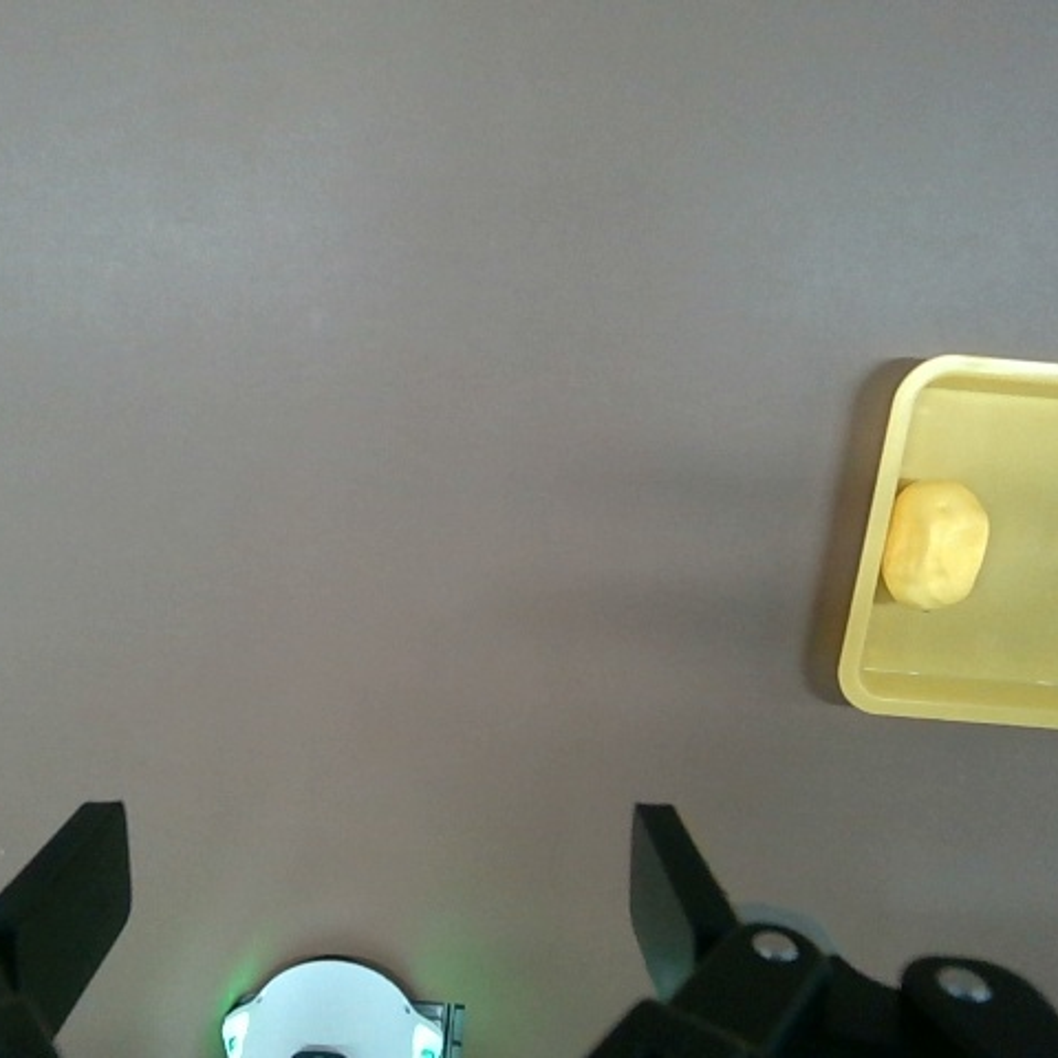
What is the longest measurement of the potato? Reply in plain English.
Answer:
close to 8.7 cm
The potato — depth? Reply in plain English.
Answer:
It's 57.2 cm away.
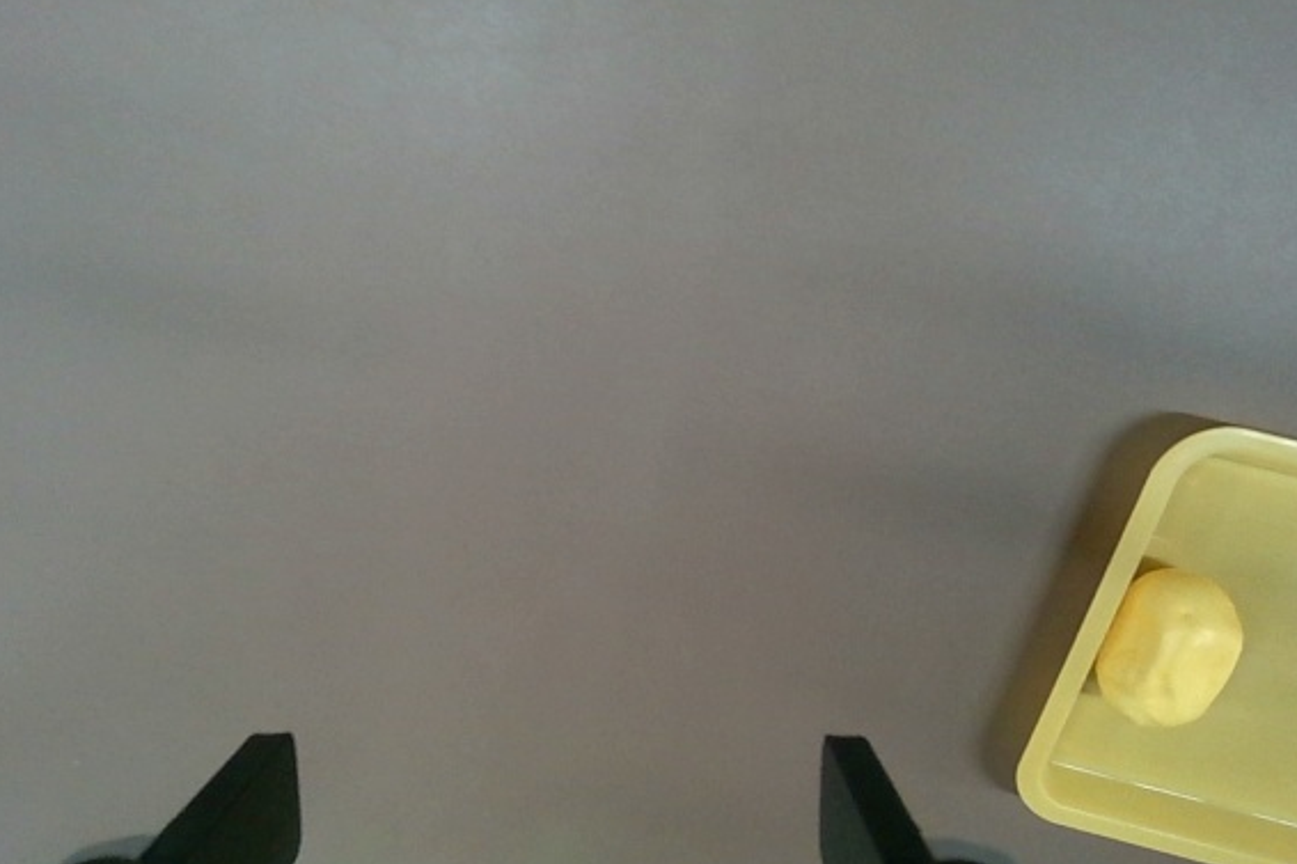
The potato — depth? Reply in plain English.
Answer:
It's 47.1 cm away.
